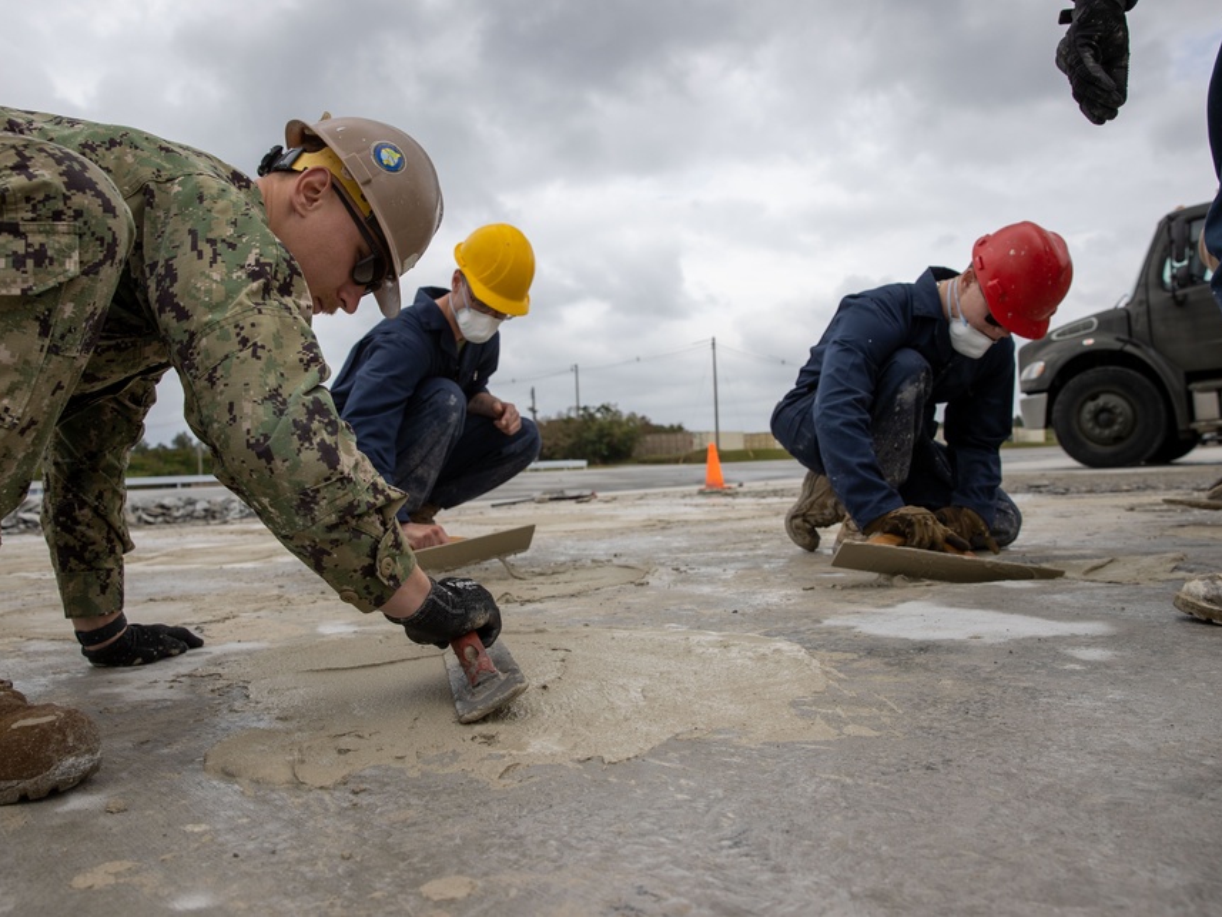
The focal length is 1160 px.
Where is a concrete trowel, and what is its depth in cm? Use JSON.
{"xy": [933, 562], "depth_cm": 223.6}
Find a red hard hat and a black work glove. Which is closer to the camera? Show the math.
Red hard hat: pixel (1023, 275), depth: about 257.5 cm
Black work glove: pixel (1097, 47), depth: about 195.0 cm
Comparison: 195.0 < 257.5
Closer to the camera: black work glove
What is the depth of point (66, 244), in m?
1.349
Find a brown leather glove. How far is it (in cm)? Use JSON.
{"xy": [918, 529], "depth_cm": 236.4}
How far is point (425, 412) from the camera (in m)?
2.826
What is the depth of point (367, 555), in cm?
138.3
